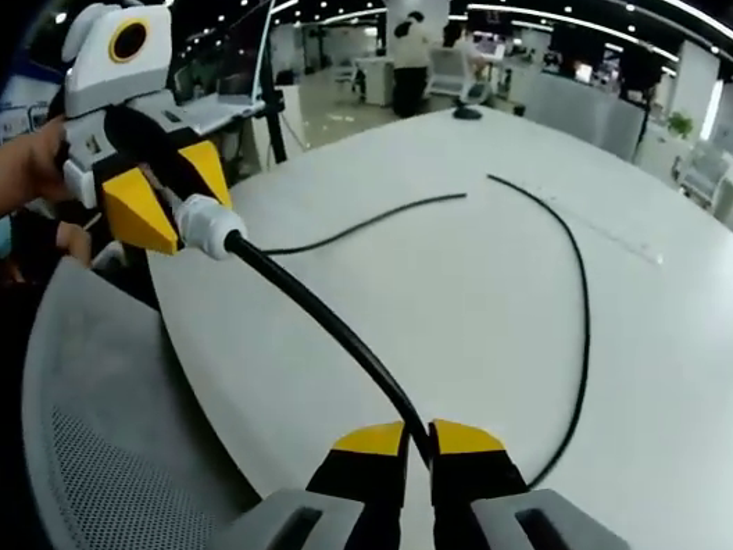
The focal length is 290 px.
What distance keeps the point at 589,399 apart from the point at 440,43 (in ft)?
10.928

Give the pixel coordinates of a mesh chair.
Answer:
(104,478)

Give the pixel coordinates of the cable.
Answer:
(332, 324)

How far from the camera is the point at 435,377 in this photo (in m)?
0.246

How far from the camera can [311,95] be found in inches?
167.31

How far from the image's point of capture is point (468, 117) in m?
0.812

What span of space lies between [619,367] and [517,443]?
155mm

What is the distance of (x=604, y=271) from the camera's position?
0.314 m

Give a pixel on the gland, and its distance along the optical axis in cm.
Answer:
(204, 228), 10.0 cm

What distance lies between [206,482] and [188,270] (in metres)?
0.298

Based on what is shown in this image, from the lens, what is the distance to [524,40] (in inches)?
136.79

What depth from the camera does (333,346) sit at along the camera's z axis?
0.914 feet

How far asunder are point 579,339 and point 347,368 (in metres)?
0.245

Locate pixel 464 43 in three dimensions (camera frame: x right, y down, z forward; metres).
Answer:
(0.850, -2.273, 2.089)

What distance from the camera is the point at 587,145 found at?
2.371ft

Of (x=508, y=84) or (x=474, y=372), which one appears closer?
(x=474, y=372)

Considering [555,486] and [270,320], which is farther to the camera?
[270,320]

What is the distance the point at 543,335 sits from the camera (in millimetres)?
261

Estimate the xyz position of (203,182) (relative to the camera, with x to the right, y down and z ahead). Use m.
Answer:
(-0.081, -0.044, 0.122)

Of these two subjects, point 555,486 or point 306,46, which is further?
point 306,46
